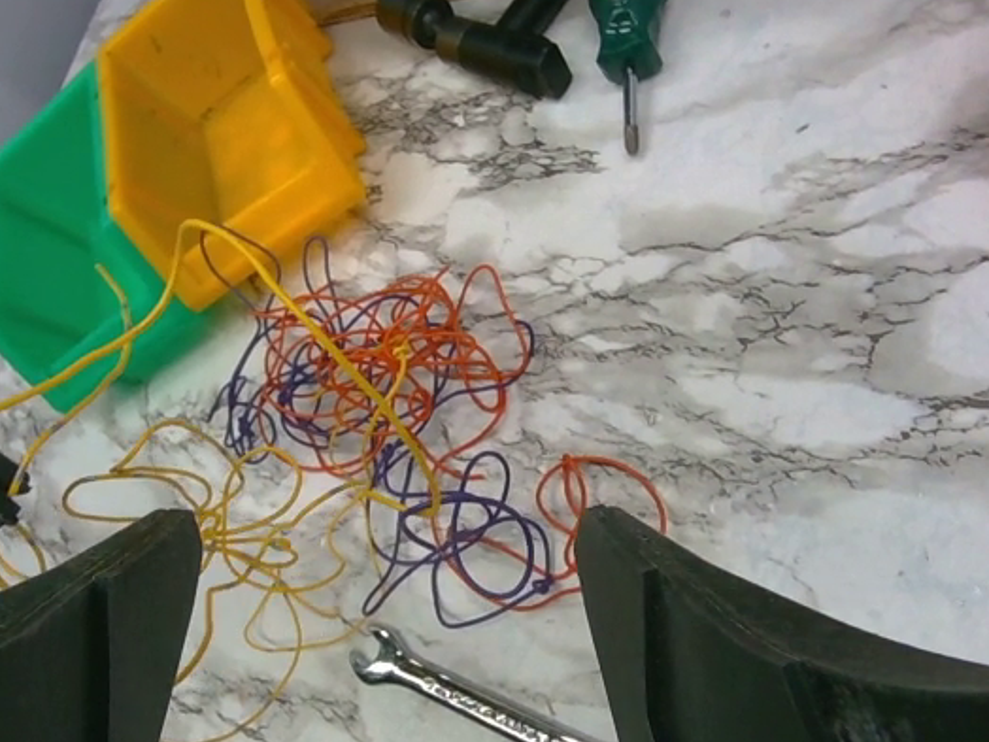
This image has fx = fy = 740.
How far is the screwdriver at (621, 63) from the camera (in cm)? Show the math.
True span ≈ 2.7 cm
Opposite edges: (597, 63), (661, 63)
Apparent span = 661 − 597 = 64 px
Distance from the camera = focal length × true span / apparent span = 740 × 2.7 / 64 = 31.2 cm
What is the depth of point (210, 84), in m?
0.477
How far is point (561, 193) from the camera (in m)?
0.334
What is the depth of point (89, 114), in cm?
47.1
